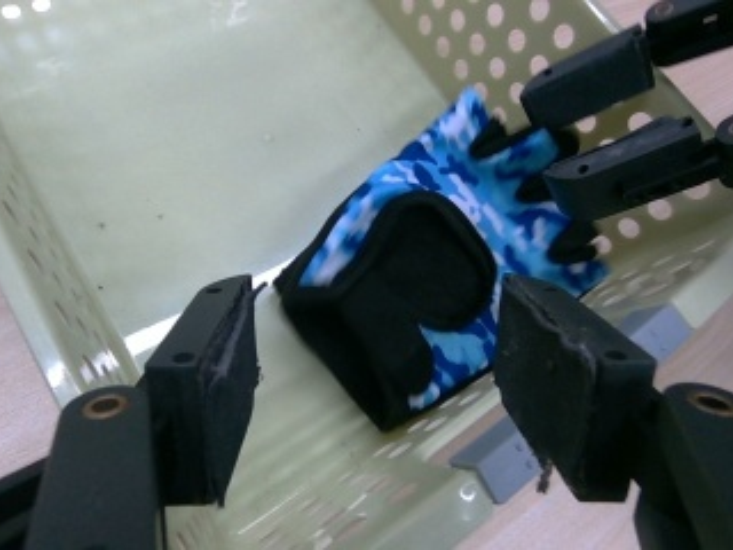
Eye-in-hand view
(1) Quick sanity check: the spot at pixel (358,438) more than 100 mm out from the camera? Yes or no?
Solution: yes
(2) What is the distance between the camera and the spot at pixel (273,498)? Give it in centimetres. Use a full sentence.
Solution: The camera is separated from the spot at pixel (273,498) by 17.2 cm.
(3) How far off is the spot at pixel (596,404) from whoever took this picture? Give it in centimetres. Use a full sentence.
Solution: Looking through the camera, the spot at pixel (596,404) is about 7.0 cm away.
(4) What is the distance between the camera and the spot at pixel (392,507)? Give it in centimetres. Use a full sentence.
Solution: Measured from the camera, the spot at pixel (392,507) is 11.6 cm away.
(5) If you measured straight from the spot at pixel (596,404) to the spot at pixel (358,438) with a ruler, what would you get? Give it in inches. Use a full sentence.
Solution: The distance separating the spot at pixel (596,404) and the spot at pixel (358,438) is roughly 5.1 in.
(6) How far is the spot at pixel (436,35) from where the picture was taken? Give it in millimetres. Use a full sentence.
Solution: The spot at pixel (436,35) sits 246 mm from the camera.
